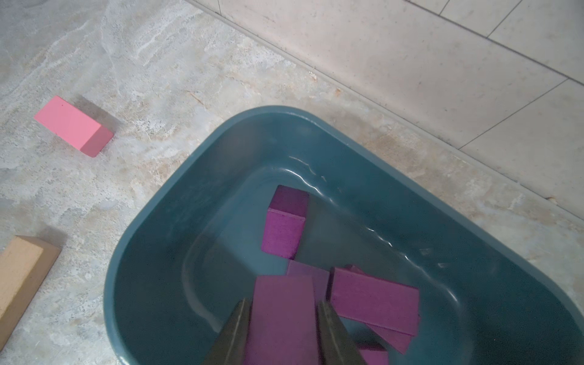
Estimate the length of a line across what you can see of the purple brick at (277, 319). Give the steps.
Physical size ≈ 2.4 cm
Edges: (249, 319), (316, 319)
Apparent size = 316 − 249 = 67 px
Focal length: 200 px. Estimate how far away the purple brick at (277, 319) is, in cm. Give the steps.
Depth = focal length × physical size / apparent size = 200 × 2.4 / 67 = 7.2 cm
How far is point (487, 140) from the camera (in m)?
0.19
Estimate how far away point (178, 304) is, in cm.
15.5
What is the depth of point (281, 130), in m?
0.15
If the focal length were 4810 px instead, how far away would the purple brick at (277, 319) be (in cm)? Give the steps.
Depth = focal length × physical size / apparent size = 4810 × 2.4 / 67 = 172.3 cm
